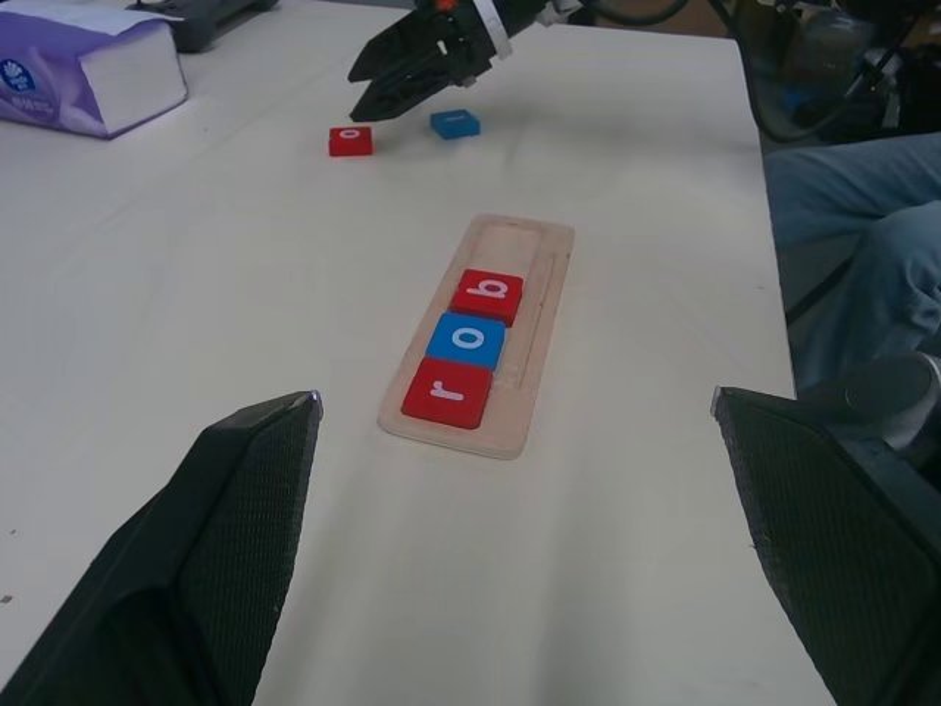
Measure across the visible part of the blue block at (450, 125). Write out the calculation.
Real size ~ 3.1 cm
Opposite edges: (431, 128), (478, 121)
Size in the image = sqrt((478 - 431)**2 + (128 - 121)**2) = 48 px
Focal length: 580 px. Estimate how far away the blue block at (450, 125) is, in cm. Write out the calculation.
Depth = focal length * real size / size in the image = 580 * 3.1 / 48 = 37.5 cm
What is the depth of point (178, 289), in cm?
26.2
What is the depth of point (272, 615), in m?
0.080
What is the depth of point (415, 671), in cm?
14.9
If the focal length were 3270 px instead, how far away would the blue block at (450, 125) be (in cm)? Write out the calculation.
Depth = focal length * real size / size in the image = 3270 * 3.1 / 48 = 211.2 cm
